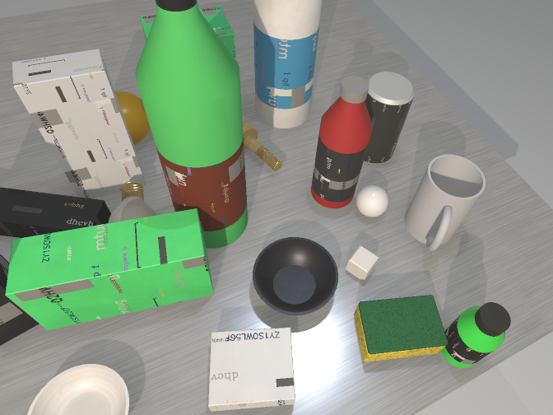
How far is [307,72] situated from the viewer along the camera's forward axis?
59.5 cm

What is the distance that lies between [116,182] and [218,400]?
310mm

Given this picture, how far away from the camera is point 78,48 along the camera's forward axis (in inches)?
30.08

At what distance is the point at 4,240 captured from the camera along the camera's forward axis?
542 millimetres

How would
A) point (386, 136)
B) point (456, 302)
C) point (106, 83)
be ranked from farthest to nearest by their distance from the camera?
point (386, 136) > point (456, 302) > point (106, 83)

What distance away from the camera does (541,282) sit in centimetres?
52.1

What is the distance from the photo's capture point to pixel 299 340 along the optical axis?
47.5cm

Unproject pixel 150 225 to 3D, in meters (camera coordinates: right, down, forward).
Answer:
(-0.129, 0.018, 0.448)

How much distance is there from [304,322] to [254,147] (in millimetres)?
257

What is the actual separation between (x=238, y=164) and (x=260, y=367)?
0.683 ft

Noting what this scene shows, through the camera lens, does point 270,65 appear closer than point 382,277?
No

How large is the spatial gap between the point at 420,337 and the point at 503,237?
0.218 meters

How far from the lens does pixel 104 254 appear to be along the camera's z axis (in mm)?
427

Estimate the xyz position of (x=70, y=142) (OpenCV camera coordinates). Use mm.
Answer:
(-231, -74, 498)

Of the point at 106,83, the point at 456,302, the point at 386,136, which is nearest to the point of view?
the point at 106,83

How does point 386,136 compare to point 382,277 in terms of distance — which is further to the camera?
point 386,136

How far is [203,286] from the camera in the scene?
1.578 ft

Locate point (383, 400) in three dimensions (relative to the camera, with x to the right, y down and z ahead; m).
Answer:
(0.112, 0.203, 0.439)

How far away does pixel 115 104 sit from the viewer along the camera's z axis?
48.0cm

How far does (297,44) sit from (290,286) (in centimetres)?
30.8

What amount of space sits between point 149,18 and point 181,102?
265mm

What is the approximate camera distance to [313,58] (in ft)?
1.935
